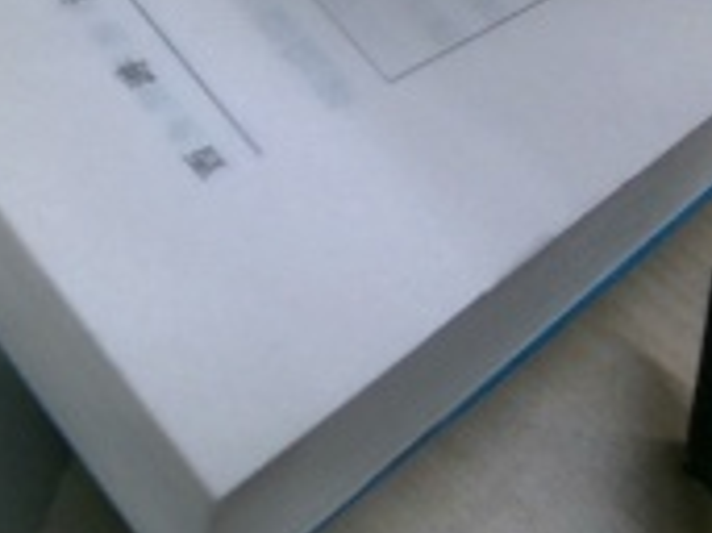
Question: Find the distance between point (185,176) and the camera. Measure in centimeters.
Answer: 6.1 cm

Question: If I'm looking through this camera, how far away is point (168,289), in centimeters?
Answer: 5.6 cm

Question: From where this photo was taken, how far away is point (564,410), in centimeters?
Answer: 10.9 cm

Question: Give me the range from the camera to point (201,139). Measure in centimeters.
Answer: 6.2 cm

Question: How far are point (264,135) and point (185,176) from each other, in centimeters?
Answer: 0.6 cm

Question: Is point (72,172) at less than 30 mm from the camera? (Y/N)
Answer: N

